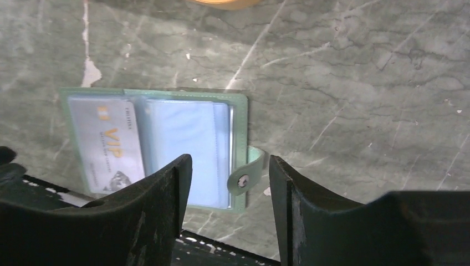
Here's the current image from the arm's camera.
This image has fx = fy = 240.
<question>The pale grey VIP card @ (103, 113) would vanish from the frame earliest under a pan in which direction, left or right?</question>
<answer>Right</answer>
<question>If the left side of the image is trimmed away right up to the gripper, is the pale grey VIP card @ (103, 113) removed?</question>
<answer>Yes</answer>
